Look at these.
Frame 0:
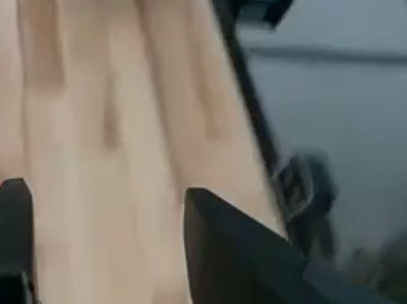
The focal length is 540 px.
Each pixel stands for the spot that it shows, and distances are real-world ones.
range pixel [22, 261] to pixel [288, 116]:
186.1 cm
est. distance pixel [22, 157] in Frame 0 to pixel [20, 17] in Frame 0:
17.1 cm
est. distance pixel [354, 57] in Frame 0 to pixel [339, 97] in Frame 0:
25.2 cm
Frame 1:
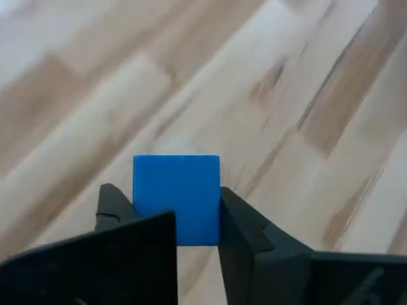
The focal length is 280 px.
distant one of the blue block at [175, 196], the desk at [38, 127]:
the desk
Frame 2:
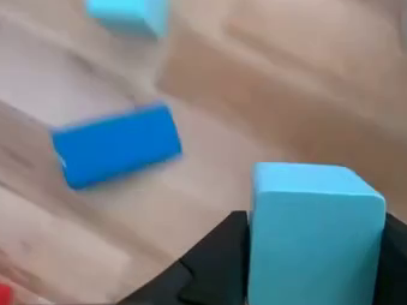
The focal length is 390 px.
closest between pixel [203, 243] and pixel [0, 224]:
pixel [203, 243]
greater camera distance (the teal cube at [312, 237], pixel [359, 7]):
pixel [359, 7]
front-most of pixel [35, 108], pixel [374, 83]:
pixel [374, 83]
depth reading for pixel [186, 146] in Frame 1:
20.8 cm
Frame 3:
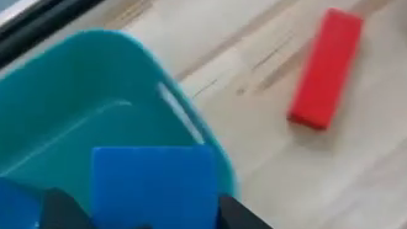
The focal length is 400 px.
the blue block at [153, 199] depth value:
8.9 cm
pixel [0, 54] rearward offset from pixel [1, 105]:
6.5 cm
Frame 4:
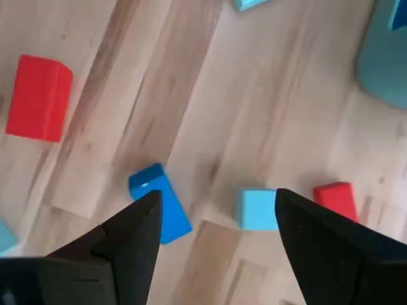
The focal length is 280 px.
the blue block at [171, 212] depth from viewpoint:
22.3 cm
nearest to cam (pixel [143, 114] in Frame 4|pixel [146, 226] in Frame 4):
pixel [146, 226] in Frame 4
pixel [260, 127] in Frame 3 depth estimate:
30.7 cm
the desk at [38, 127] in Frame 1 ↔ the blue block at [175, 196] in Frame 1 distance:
13.9 cm
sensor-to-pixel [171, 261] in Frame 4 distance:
23.5 cm
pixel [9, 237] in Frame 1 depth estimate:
15.9 cm
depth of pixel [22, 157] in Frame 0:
45.4 cm
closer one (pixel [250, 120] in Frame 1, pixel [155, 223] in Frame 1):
pixel [155, 223] in Frame 1
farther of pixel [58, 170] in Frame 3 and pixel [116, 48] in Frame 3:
pixel [58, 170] in Frame 3
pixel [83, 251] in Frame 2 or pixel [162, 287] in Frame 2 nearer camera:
pixel [162, 287] in Frame 2
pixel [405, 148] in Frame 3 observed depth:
30.5 cm
